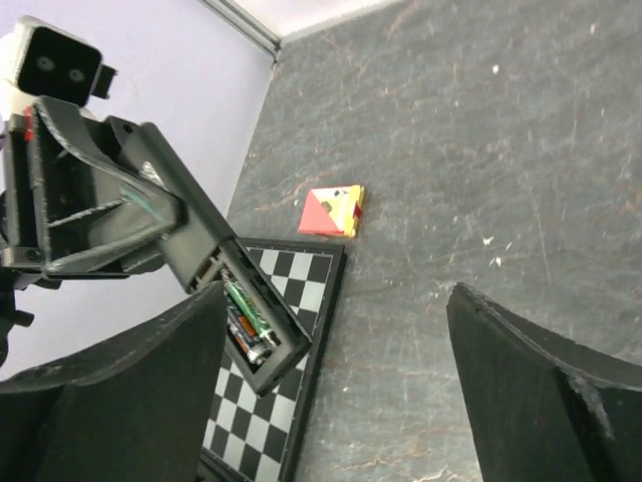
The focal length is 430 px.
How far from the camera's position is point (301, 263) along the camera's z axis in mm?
576

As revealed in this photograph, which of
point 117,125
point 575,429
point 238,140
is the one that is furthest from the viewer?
point 238,140

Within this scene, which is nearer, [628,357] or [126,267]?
[126,267]

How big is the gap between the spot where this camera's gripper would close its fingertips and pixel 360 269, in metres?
0.381

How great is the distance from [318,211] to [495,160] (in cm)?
23.6

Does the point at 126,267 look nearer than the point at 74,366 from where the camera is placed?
No

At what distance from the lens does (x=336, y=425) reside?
0.483m

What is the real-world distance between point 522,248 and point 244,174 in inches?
20.61

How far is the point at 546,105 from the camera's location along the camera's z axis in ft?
1.385

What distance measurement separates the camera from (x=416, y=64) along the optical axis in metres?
0.568

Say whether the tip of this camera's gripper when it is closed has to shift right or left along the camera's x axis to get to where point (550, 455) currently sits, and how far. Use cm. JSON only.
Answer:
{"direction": "right", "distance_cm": 3.6}

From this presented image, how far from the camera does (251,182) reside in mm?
761

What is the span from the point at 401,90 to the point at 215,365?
1.688 ft

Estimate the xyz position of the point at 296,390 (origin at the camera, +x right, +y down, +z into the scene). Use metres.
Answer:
(-0.028, 0.176, 0.513)

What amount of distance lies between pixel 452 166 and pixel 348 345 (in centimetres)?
23.7

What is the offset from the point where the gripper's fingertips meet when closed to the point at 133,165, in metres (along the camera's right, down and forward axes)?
(-0.104, -0.057, 0.083)

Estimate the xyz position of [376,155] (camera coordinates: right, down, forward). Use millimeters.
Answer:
(74, -113, 568)

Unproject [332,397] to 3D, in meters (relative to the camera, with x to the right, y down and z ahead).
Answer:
(0.014, 0.180, 0.500)

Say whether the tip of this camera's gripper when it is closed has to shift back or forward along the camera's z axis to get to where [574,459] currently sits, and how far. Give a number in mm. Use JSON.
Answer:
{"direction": "back", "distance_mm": 82}

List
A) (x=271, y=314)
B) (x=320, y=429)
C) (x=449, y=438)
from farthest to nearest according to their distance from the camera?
(x=320, y=429), (x=449, y=438), (x=271, y=314)

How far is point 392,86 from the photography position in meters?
0.586

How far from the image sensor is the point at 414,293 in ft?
1.521

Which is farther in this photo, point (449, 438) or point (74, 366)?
point (449, 438)

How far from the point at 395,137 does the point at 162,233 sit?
1.322 ft

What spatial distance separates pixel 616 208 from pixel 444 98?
24.0 cm

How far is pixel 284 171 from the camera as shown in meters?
0.703

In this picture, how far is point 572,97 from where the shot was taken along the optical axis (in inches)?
15.93
